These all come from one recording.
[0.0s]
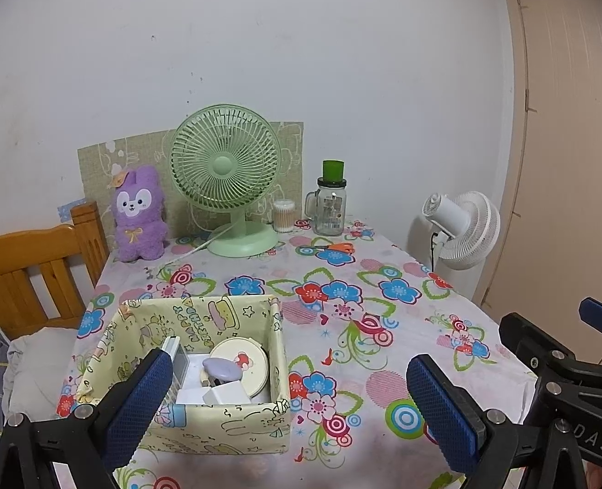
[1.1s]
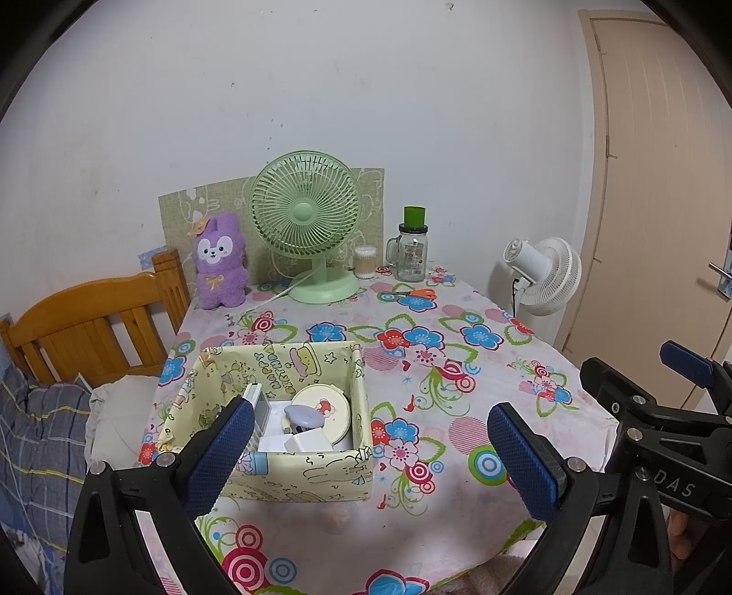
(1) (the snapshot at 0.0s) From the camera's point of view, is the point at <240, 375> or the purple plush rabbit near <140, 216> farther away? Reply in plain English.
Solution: From the camera's viewpoint, the farther of the purple plush rabbit near <140, 216> and the point at <240, 375> is the purple plush rabbit near <140, 216>.
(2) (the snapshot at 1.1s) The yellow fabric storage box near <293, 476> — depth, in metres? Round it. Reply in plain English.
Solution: The yellow fabric storage box near <293, 476> lies at roughly 0.20 m from the camera.
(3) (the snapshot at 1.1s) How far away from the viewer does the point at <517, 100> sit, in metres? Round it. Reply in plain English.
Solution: The point at <517, 100> has a depth from the camera of 0.64 m.
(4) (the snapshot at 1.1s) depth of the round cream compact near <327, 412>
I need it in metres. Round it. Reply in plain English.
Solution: Looking through the camera, the round cream compact near <327, 412> is about 0.30 m away.
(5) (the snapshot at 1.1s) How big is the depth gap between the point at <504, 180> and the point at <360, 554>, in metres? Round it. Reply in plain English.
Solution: The depth of the point at <504, 180> exceeds that of the point at <360, 554> by 0.60 m.
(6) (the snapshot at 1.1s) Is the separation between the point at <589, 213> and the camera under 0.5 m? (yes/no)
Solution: No
